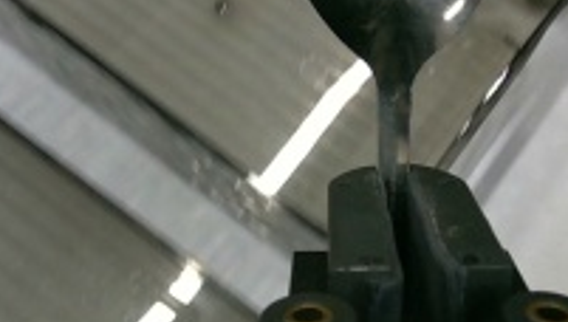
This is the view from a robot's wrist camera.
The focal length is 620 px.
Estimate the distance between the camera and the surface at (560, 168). 26.6 centimeters
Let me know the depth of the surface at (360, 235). 8.0 centimeters
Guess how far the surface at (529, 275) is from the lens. 24.9 centimeters
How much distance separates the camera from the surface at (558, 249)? 25.2 centimeters
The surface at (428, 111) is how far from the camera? 27.6 centimeters
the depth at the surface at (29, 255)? 25.4 centimeters
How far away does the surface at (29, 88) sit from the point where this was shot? 28.2 centimeters
